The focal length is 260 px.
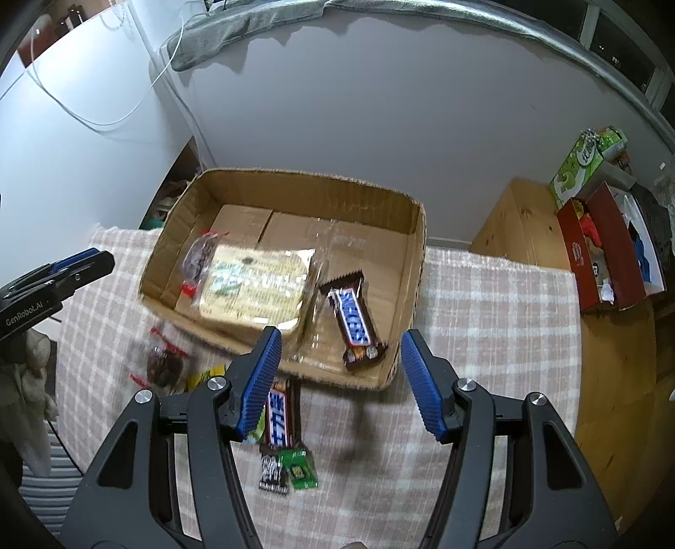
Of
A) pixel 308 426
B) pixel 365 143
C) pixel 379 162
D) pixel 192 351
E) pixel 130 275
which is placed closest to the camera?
pixel 308 426

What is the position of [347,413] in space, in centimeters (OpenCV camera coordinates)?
(0.8, 13.3, 20.9)

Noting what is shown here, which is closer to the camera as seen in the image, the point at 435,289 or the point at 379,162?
the point at 435,289

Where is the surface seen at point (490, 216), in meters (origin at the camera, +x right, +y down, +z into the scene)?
(0.530, -0.175, 0.783)

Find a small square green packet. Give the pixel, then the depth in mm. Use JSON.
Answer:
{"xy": [301, 469], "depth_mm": 177}

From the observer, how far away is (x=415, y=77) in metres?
0.43

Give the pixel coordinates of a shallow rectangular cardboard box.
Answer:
(414, 237)

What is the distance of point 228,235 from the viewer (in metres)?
0.29

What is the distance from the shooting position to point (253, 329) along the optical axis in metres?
0.21

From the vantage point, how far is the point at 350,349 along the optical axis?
0.22 meters

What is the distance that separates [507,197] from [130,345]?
3.061ft

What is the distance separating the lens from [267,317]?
0.21m

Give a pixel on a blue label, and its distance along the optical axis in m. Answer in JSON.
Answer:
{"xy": [279, 416], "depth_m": 0.194}

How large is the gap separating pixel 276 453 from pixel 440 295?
219 mm

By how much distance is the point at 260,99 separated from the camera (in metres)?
0.53

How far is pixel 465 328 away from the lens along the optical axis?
23.0 centimetres

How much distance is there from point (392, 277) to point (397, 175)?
0.56 meters

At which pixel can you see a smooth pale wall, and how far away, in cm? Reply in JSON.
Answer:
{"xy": [338, 106], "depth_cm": 53.3}

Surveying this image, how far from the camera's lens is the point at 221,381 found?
0.241 feet

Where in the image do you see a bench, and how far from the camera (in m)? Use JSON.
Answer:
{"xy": [485, 304], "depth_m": 0.237}

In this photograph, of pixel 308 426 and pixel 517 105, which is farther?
pixel 517 105

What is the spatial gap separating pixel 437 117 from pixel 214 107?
0.57m
